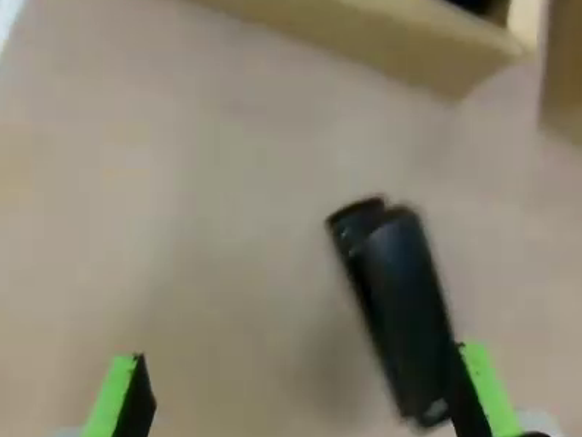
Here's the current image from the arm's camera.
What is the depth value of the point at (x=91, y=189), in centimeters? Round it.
26 centimeters, roughly.
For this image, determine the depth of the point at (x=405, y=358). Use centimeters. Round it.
I'd estimate 24 centimeters.
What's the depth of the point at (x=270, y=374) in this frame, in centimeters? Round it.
27 centimeters.
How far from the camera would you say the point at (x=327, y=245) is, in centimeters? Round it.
28 centimeters.
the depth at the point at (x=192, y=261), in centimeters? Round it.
The depth is 27 centimeters.
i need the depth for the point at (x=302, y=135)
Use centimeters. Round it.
I'd say 28 centimeters.
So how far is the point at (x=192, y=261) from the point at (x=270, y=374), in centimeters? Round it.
approx 7 centimeters
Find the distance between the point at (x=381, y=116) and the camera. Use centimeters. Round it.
The depth is 29 centimeters.
